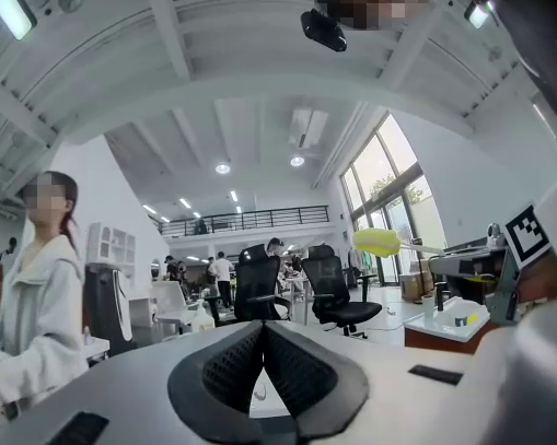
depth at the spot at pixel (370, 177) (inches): 194.0
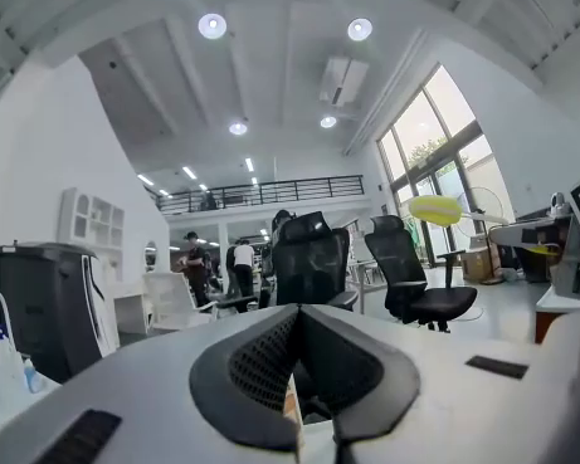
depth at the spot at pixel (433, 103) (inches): 121.8
